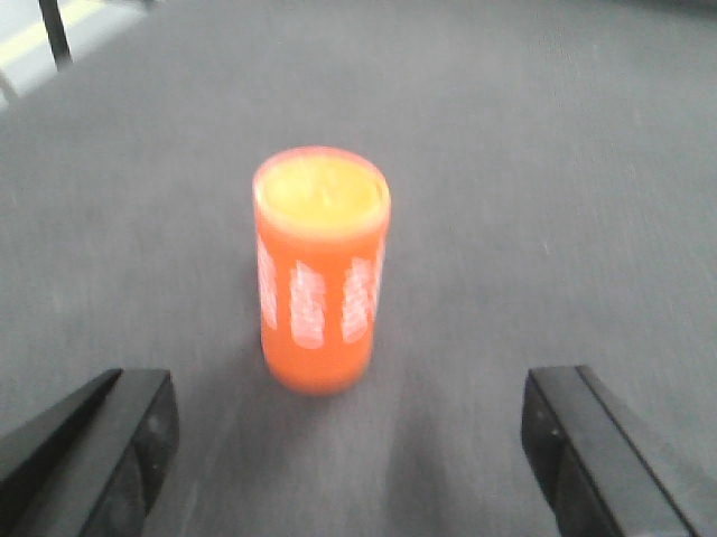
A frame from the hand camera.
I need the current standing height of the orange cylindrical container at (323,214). Its top is 8.1 cm up.
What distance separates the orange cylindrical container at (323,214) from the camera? Looks like 15.2 cm.
